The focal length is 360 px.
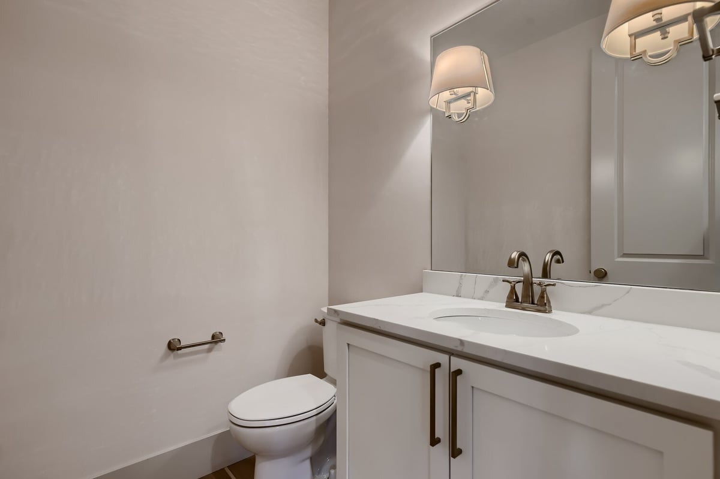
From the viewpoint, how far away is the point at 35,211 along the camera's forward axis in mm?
1304

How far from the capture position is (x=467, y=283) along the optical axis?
54.6 inches

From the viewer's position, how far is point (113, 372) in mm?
1448

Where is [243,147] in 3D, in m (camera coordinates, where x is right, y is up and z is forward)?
(-0.58, 0.46, 1.80)

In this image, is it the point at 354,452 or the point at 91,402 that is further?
the point at 91,402

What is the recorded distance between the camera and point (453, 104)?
4.84ft

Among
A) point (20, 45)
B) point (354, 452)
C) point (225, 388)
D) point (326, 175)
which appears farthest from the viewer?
point (326, 175)

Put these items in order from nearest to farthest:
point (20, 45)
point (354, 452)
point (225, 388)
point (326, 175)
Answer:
point (354, 452), point (20, 45), point (225, 388), point (326, 175)

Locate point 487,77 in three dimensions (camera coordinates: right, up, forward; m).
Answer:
(0.48, 0.61, 1.38)

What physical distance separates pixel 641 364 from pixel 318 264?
5.41ft

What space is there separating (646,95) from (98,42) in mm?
1908

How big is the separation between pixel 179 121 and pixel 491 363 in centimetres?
158

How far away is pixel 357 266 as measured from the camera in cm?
194

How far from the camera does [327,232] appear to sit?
2.14 metres

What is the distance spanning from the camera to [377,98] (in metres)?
1.82

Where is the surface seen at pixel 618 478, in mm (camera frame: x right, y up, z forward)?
(418, -385, 585)

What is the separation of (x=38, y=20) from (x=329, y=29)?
4.52 feet

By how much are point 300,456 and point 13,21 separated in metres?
1.91

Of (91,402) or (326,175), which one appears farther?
(326,175)

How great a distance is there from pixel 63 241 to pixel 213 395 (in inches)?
35.7

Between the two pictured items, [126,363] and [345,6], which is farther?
[345,6]

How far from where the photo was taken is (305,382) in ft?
5.36

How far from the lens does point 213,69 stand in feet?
5.62
